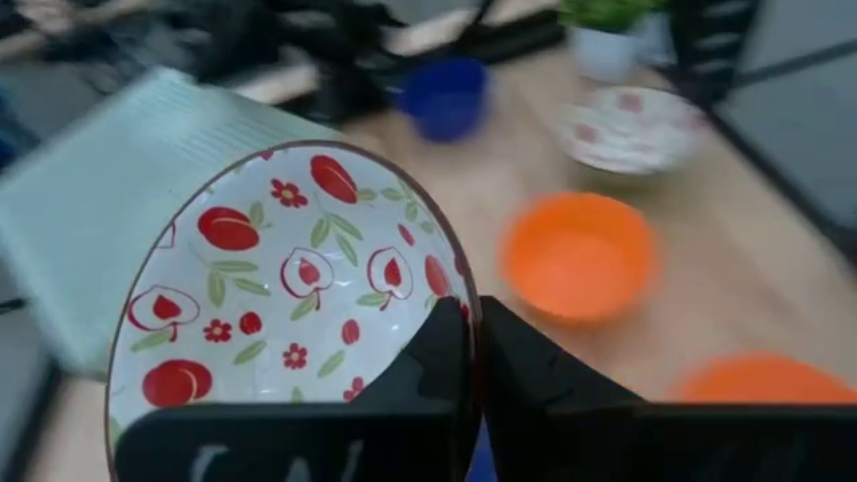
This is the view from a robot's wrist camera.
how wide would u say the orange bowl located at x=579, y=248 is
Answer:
About 11.6 cm
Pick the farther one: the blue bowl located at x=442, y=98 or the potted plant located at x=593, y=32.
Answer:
The blue bowl
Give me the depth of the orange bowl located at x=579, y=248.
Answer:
About 38.9 cm
